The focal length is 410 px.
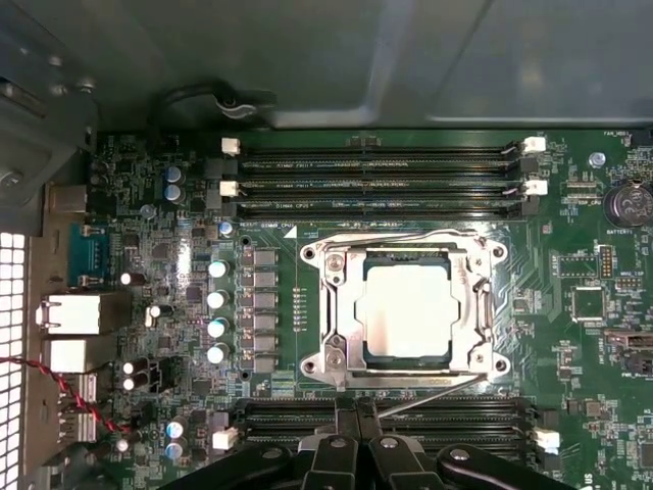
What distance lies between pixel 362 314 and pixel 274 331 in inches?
1.73

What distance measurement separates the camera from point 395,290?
0.632ft

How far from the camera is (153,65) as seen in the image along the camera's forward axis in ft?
0.489

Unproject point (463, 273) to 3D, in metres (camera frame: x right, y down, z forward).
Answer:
(0.066, 0.011, 0.194)

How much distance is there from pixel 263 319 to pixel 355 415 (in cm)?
7.2

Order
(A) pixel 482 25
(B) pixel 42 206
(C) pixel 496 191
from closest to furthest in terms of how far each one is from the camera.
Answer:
1. (A) pixel 482 25
2. (B) pixel 42 206
3. (C) pixel 496 191

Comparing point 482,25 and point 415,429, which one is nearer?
point 482,25

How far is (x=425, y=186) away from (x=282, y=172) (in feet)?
0.236

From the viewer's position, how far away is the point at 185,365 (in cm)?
20.0

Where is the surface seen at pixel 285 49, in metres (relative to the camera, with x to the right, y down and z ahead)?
(-0.014, -0.071, 0.142)

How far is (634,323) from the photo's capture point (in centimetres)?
19.9

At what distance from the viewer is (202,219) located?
203mm

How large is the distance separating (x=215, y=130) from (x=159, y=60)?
5.9 cm

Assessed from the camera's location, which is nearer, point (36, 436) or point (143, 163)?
point (36, 436)

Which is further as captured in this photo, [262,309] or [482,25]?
[262,309]

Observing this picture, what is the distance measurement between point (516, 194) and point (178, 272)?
6.68 inches

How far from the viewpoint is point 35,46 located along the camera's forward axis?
129mm

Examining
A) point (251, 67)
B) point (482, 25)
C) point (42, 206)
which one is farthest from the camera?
point (42, 206)

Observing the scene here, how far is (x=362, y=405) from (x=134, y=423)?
4.28 inches

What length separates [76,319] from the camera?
0.565ft

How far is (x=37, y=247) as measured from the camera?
0.562ft

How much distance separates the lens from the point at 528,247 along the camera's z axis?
0.661ft

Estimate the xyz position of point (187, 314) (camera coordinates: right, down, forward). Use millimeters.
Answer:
(-69, 32, 201)
